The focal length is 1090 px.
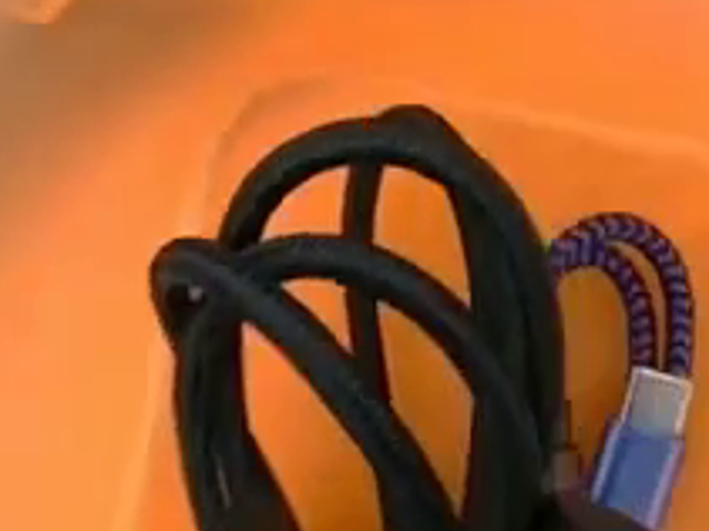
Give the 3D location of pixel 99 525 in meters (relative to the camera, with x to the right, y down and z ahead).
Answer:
(-0.040, 0.041, 0.166)

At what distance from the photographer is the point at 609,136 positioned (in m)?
0.15

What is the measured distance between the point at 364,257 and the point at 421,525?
0.03 meters

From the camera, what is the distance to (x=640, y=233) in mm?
152

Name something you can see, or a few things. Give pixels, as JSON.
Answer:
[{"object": "coiled black USB-C cable", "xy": [361, 361]}]

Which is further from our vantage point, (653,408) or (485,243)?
(653,408)

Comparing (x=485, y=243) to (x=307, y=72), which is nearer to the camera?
(x=485, y=243)

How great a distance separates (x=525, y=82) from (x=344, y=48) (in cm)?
2.5

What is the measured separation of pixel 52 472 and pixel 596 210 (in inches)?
3.41

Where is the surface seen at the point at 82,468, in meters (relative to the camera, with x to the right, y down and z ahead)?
(-0.041, 0.031, 0.162)

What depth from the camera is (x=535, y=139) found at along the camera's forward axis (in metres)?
0.16

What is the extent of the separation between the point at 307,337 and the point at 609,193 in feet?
0.20

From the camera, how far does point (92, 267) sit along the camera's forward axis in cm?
15.6

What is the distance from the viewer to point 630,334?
0.15 m

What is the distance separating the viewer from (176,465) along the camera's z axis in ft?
0.55

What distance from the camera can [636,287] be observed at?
0.496ft

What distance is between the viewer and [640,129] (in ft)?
0.50
